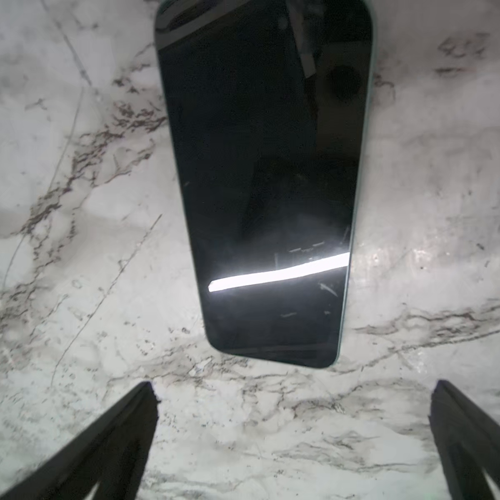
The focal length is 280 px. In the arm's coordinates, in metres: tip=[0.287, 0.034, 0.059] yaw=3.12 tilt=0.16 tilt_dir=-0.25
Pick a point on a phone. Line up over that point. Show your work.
Phone: at (266, 65)
Where the gripper would land: (303, 307)
Offset right in the image ≈ -0.014 m
Offset up in the image ≈ 0.096 m
Image right, in the arm's axes = (cos(yaw), sin(yaw)) = (cos(3.12), sin(3.12)) = (-1.000, 0.022)
Image up, in the arm's axes = (-sin(yaw), cos(yaw)) = (-0.022, -1.000)
Move = offset right * image right + offset up * image up = -0.014 * (-1.000, 0.022) + 0.096 * (-0.022, -1.000) = (0.012, -0.096) m
Target = tip + move = (0.287, 0.034) + (0.012, -0.096) = (0.299, -0.062) m
Distance to move = sqrt(0.012^2 + (-0.096)^2) = 0.097 m
Lined up already (within 0.02 m)? 0.097 >= 0.02, so no
